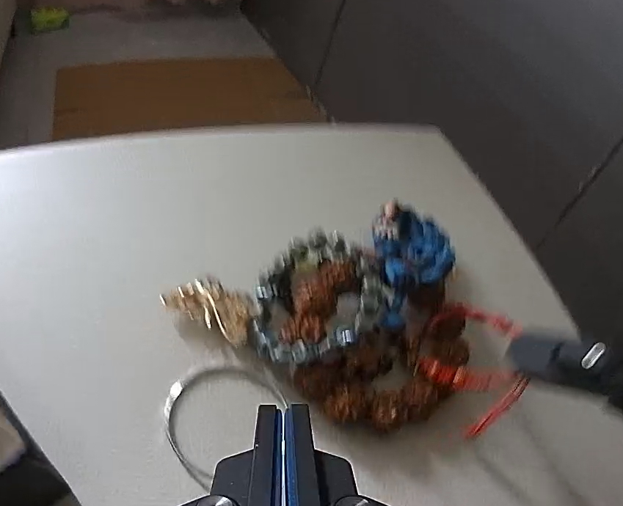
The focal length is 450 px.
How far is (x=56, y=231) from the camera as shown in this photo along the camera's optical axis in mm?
201

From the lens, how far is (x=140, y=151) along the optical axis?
25.2cm

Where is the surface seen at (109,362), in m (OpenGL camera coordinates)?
(-0.082, -0.044, -0.168)

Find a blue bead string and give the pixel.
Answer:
(412, 243)

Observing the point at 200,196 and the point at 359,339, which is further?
the point at 200,196

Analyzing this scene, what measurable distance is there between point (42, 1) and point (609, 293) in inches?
66.38

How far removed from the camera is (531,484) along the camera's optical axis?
0.179 meters

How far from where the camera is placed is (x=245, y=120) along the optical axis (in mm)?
1057

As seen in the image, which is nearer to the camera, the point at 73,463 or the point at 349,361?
the point at 73,463

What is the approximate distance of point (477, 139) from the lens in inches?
28.37

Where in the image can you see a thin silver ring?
[188,415]

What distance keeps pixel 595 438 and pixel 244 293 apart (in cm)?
21.1

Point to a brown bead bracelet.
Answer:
(350, 378)

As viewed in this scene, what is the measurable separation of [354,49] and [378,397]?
973mm

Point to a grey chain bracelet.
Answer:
(277, 305)

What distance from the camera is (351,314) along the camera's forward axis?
0.195 m

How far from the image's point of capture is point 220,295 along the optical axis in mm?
200

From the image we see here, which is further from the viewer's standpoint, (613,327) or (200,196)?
(613,327)

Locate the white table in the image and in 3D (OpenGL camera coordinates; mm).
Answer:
(71, 246), at (-116, 5, -198)

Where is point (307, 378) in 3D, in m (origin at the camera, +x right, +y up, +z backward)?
(-0.001, -0.050, -0.175)

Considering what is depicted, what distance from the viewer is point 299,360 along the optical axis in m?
0.174

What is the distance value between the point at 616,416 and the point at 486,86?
60.2cm
